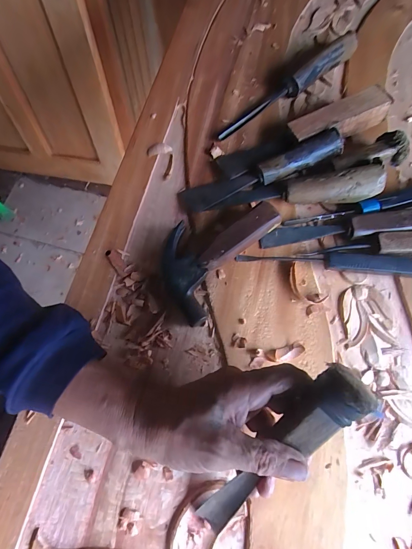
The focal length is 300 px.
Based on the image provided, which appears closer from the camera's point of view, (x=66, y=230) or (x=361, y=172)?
(x=361, y=172)

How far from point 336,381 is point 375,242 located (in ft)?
0.594

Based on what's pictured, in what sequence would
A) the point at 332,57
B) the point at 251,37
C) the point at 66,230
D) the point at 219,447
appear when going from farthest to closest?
the point at 66,230
the point at 251,37
the point at 332,57
the point at 219,447

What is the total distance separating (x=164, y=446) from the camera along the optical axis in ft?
0.734

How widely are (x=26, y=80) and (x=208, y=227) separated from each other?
3.536 ft

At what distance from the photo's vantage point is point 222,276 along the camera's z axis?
1.115 feet

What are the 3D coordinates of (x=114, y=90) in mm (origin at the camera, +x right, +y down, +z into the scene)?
(-316, -638, 1051)

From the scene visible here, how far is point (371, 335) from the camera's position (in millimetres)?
318

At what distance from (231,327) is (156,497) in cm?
17.2

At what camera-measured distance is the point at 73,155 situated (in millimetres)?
1287

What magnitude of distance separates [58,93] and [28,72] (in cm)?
9.8

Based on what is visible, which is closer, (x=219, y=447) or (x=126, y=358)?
(x=219, y=447)

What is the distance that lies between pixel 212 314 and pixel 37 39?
41.23 inches

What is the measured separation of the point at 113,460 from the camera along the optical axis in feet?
0.951

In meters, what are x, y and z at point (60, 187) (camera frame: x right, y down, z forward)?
(-0.678, -0.406, 1.416)

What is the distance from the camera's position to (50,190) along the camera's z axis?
1.419m

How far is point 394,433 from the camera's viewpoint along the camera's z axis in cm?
28.8

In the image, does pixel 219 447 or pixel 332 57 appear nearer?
pixel 219 447

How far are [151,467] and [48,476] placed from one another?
97 millimetres

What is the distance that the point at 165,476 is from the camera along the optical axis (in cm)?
28.5

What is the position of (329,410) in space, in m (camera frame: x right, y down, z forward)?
(0.089, 0.098, 0.218)

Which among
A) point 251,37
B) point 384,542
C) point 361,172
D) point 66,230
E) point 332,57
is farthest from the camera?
point 66,230

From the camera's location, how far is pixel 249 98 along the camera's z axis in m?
0.411
